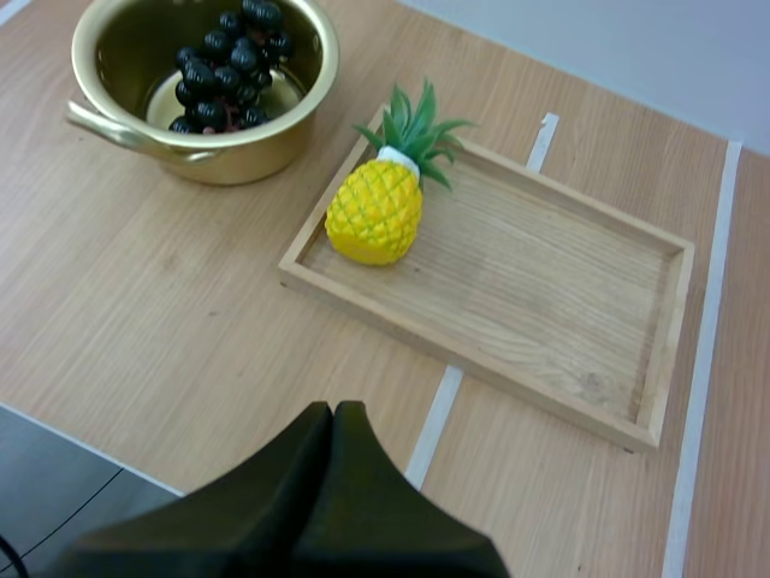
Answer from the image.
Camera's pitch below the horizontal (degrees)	66
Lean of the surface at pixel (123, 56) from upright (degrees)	6
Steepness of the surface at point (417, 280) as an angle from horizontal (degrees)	0
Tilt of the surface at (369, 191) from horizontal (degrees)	13
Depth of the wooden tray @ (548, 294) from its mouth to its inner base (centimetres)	1.6
